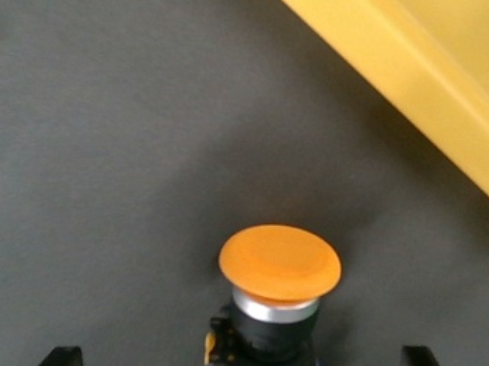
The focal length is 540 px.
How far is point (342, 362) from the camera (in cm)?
21.2
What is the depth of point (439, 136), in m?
0.153
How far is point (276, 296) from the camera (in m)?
0.162
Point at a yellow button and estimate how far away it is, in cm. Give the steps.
Location: (280, 264)
Opposite edges: (220, 263), (339, 263)
Size in pixels = 339 - 220 = 119 px
Actual size ≈ 3.8 cm
Distance = focal length × actual size / size in pixels = 540 × 3.8 / 119 = 17.2 cm
